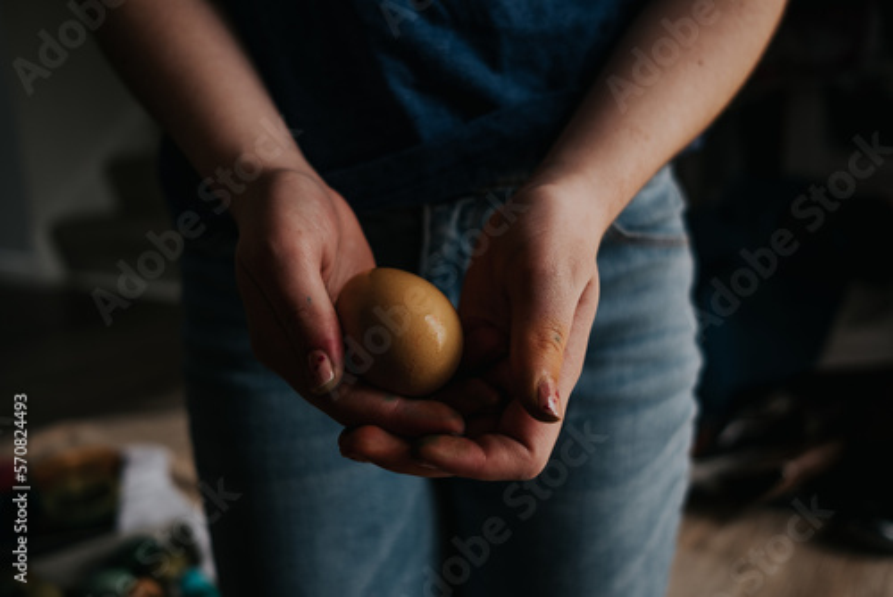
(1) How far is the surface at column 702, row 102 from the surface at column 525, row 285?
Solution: 10.5 cm
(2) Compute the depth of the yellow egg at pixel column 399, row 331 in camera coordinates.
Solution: 42.3 cm
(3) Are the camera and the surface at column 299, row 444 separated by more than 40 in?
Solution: No
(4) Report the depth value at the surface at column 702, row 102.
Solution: 41.1 cm
